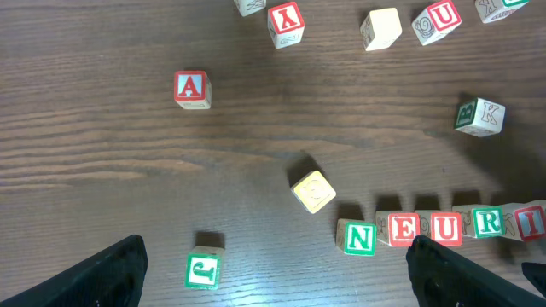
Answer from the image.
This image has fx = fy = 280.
Does the distance from the fingertips to the green cube seen at (x=203, y=268), in a straight line, come to at most 400 mm?
A. Yes B. No

A

Would a rightward motion of the gripper carry it toward the green block seen at (x=488, y=217)?
A. Yes B. No

A

which way from the jaws is the yellow cube seen at (x=313, y=191) in the image, right or left?
A. left B. right

B

To drag the green cube seen at (x=203, y=268) across to the green block seen at (x=488, y=217), does it go up or down in the image?
A. down B. up

B

To get the green cube seen at (x=203, y=268) onto the yellow cube seen at (x=313, y=191), is the required image direction down or up?
A. up B. down

A

